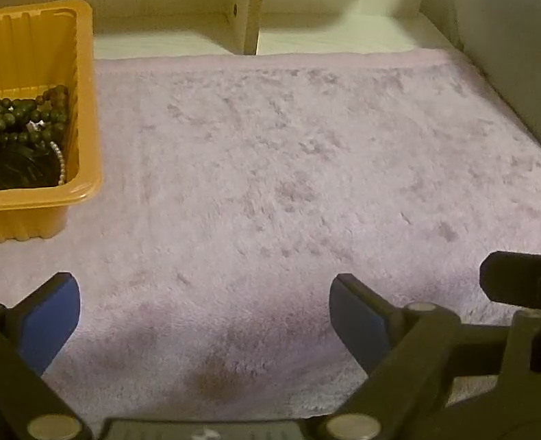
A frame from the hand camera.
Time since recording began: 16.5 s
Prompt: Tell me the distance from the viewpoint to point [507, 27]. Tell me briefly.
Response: I'd say 42.4 centimetres.

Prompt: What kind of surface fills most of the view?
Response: A pale pinkish, fuzzy cloth

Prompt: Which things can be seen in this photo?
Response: A yellow-orange plastic bin holding dark green beads and a pale beaded strand, a pinkish cloth, and parts of a dark gripper.

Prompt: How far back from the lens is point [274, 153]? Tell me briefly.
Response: That's 36.2 centimetres.

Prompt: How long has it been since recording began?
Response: It has been 16.5 seconds since recording began.

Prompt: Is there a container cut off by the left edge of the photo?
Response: Yes, a container is cut off by the left edge.

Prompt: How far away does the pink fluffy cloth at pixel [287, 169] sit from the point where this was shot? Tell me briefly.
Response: Its depth is about 35.3 centimetres.

